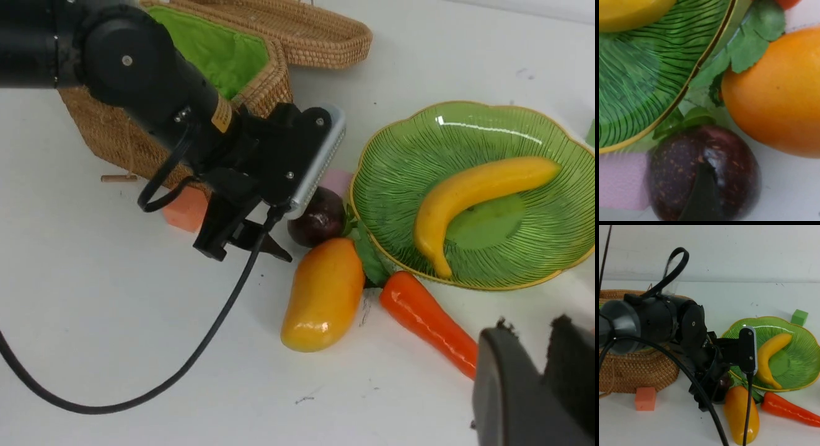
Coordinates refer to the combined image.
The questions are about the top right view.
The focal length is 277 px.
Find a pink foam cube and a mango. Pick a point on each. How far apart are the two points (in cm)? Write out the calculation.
Pink foam cube: at (621, 181), depth ≈ 17.3 cm
Mango: at (798, 92), depth ≈ 11.9 cm
Offset in the image plane ≈ 10.0 cm
Depth offset = 17.3 − 11.9 = 5.4 cm
Distance = √(offset in the image plane² + depth offset²) = √(10.0² + 5.4²) = 11.4 cm
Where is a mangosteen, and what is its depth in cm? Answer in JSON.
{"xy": [677, 171], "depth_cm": 13.2}
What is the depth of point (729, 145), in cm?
13.1
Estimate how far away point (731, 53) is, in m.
0.141
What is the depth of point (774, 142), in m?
0.131
